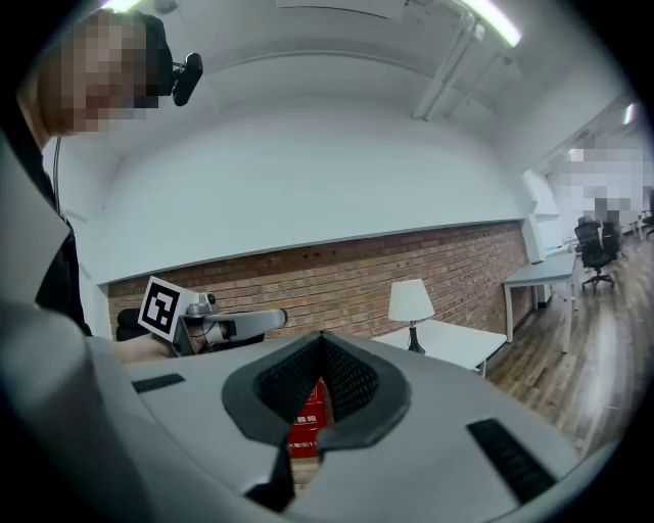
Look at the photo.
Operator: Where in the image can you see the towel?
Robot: no towel visible
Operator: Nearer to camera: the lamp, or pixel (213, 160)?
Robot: lamp
